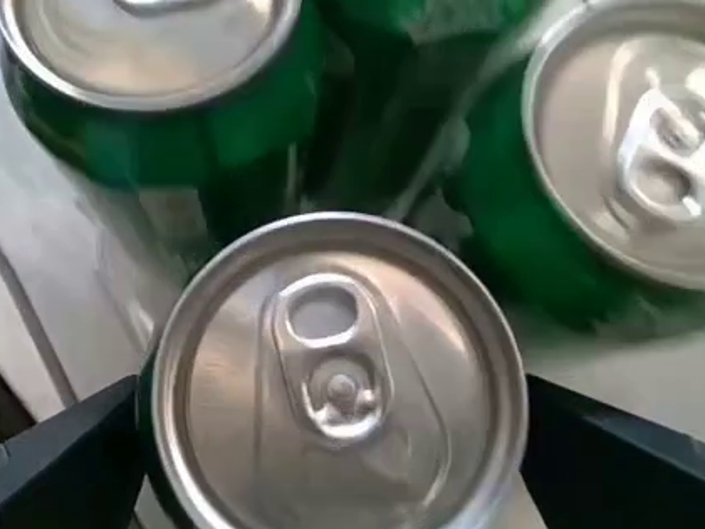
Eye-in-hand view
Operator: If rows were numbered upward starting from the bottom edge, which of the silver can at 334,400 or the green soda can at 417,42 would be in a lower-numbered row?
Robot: The silver can.
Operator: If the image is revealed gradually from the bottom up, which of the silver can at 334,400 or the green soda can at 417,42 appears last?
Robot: The green soda can.
